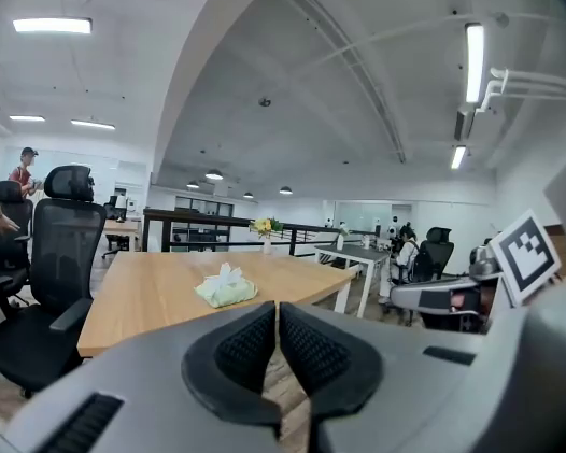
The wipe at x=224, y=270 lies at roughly 484 mm from the camera.
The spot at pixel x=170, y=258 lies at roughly 778 mm from the camera.
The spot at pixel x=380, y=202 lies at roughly 5209 mm from the camera.
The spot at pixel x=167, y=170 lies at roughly 5544 mm from the camera.
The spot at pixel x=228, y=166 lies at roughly 5914 mm from the camera.
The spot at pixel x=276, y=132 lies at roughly 4058 mm from the camera.
